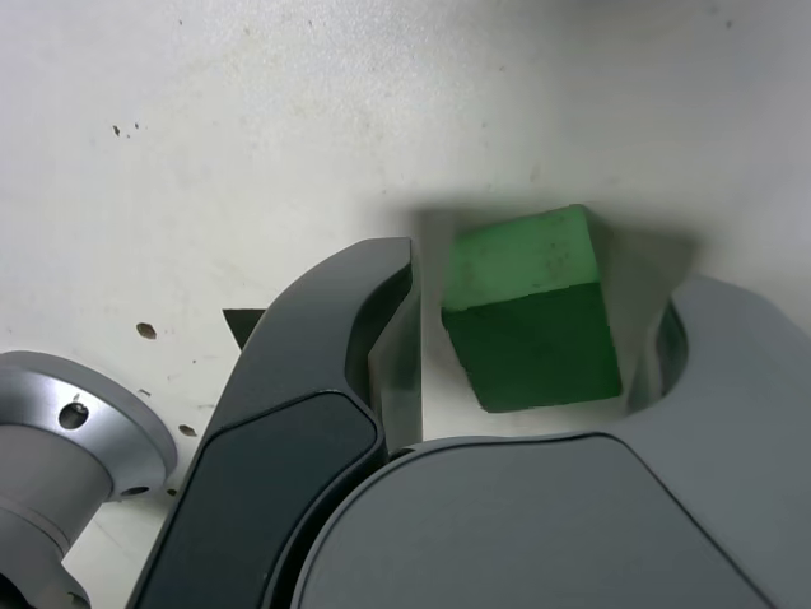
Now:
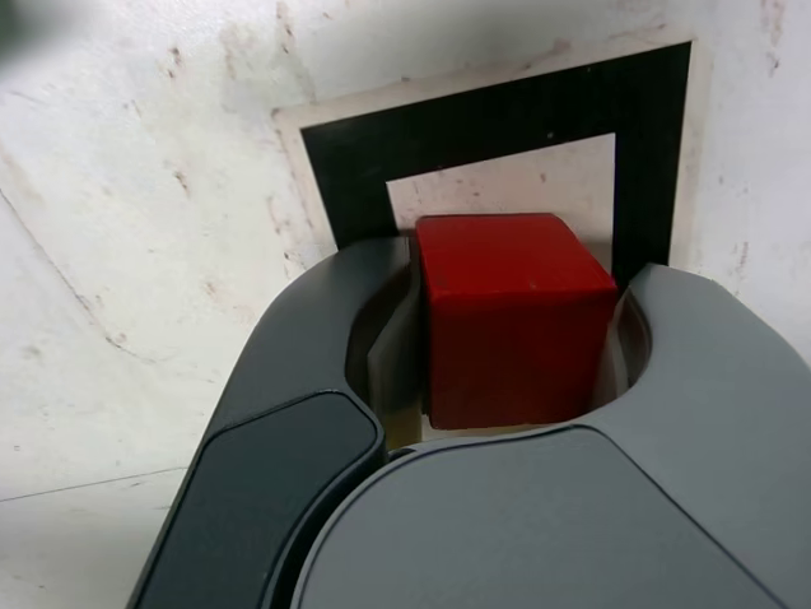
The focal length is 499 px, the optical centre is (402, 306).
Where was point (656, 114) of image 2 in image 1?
out of view
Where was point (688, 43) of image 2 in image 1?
out of view
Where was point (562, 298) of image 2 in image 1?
moved
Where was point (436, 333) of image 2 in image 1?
moved
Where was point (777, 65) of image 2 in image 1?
out of view
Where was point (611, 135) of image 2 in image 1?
out of view
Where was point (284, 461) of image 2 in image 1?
on the gripper
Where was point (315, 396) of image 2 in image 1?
on the gripper
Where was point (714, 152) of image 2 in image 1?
out of view
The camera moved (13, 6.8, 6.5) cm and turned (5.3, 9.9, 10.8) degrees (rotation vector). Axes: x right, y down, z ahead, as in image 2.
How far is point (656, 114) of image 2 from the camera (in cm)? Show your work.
Match in image 1: out of view, so can't triangulate
Estimated depth ≈ 13.2 cm
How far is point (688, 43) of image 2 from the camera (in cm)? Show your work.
Match in image 1: out of view, so can't triangulate
Estimated depth ≈ 12.3 cm
